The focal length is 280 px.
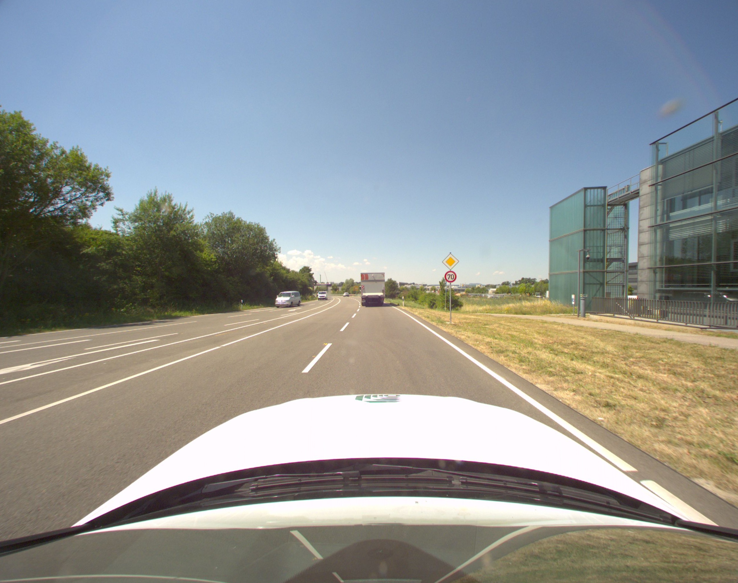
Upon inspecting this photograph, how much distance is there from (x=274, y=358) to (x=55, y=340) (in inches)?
412

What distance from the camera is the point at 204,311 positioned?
1033 inches

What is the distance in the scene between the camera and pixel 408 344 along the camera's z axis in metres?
7.77

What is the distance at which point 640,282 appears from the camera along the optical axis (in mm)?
16067

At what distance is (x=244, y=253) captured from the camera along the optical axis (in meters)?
33.9

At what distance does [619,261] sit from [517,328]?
1885 cm

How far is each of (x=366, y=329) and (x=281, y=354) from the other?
481 cm

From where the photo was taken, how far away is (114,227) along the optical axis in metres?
23.3

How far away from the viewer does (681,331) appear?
1043 centimetres

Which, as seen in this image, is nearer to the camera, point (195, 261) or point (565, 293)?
point (565, 293)

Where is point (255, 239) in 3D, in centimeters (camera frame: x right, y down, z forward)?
(-1485, -624, 3451)

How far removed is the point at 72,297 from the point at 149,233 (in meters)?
6.65

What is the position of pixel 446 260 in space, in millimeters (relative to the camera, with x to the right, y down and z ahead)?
(3578, -1423, 13683)

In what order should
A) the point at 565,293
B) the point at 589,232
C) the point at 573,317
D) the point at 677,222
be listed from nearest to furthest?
1. the point at 677,222
2. the point at 573,317
3. the point at 589,232
4. the point at 565,293

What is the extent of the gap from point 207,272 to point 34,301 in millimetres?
12385

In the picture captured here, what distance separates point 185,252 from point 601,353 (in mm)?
33480

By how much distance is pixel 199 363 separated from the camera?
6.05 metres

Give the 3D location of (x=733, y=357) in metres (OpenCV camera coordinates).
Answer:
(7.62, 1.41, 5.85)

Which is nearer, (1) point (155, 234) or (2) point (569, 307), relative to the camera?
(1) point (155, 234)

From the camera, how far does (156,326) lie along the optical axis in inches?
581

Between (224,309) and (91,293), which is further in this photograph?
(224,309)

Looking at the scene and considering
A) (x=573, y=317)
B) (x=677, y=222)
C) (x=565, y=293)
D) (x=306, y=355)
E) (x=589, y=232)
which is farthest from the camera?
(x=565, y=293)

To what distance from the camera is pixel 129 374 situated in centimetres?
536
